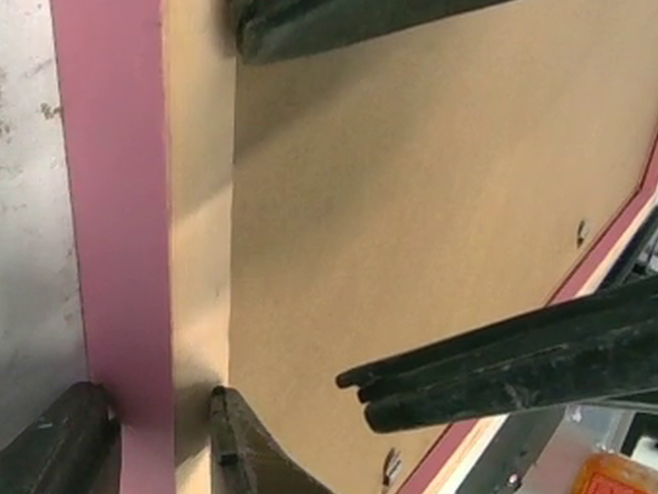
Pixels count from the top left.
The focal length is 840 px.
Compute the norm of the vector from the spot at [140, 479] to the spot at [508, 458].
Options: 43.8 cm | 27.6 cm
43.8 cm
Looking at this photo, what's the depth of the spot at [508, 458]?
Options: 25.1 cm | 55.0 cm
55.0 cm
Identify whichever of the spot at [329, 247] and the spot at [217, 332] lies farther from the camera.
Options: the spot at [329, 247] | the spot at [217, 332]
the spot at [329, 247]
